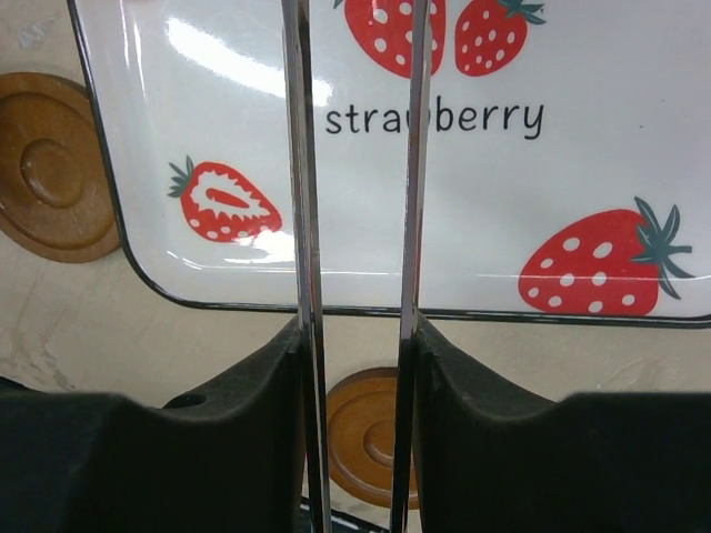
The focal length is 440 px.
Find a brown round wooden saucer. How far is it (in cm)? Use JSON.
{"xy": [56, 199], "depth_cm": 26.1}
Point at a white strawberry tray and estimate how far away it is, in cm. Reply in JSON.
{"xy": [569, 156], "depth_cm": 21.5}
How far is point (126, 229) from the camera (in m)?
0.247
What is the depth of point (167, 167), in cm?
24.5
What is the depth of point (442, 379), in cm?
8.6
